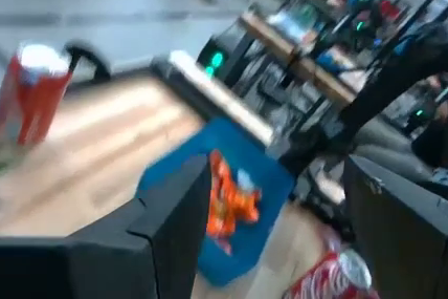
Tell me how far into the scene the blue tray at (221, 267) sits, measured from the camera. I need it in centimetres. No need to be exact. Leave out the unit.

42

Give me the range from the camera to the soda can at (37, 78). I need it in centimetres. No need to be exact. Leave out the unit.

38

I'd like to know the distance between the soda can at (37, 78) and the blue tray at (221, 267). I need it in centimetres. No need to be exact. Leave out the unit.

31

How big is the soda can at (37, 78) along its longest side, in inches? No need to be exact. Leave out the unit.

5

